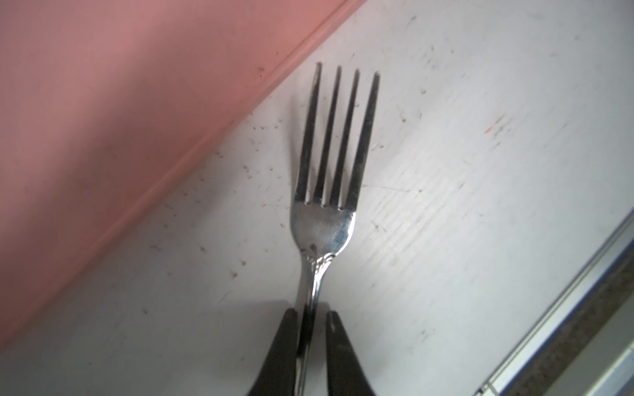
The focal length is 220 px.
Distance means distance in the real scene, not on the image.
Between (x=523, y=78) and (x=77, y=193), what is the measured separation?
192 millimetres

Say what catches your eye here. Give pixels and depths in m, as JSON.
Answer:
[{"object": "fork", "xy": [323, 226], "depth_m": 0.092}, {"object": "pink tray", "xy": [102, 102], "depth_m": 0.090}, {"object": "white tabletop", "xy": [446, 206], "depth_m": 0.096}, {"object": "white table", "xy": [446, 171], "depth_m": 0.095}]

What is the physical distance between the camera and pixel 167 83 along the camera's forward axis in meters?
0.09

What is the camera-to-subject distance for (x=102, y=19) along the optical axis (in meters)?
0.09

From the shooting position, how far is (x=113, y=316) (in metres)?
0.10

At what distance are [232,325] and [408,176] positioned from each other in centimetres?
9.7

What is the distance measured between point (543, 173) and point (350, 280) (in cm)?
9.4

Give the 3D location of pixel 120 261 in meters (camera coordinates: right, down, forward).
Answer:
(-0.082, 0.027, 0.094)

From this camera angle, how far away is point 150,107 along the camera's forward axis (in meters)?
0.09

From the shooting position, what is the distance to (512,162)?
0.10 m

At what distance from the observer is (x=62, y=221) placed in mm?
91

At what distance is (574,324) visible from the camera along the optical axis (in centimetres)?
9.9

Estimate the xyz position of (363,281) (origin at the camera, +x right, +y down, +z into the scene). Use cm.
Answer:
(2.2, 3.6, 9.6)

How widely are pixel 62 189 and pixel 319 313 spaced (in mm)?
117

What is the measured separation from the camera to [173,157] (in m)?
0.09
